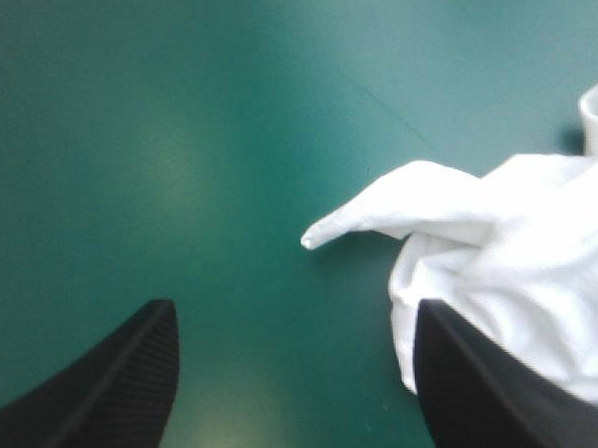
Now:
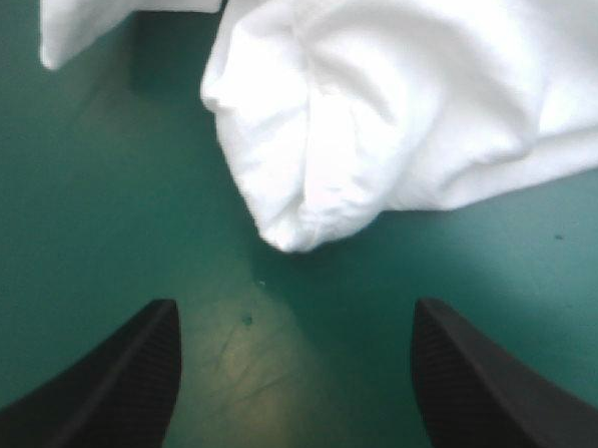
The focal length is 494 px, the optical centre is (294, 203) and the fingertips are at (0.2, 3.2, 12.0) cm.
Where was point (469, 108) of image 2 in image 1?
[544, 349]
